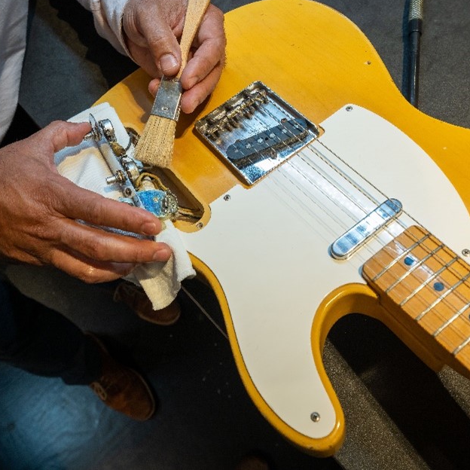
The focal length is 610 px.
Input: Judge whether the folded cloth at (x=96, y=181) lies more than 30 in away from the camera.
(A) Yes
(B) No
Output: B
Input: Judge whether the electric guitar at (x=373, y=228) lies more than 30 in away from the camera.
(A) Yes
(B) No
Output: B
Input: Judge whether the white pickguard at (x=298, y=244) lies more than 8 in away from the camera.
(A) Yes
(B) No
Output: A
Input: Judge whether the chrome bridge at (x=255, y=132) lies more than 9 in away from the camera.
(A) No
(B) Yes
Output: B
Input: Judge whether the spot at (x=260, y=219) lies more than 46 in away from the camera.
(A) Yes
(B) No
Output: B
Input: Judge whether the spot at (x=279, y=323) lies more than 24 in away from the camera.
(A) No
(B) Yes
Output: A
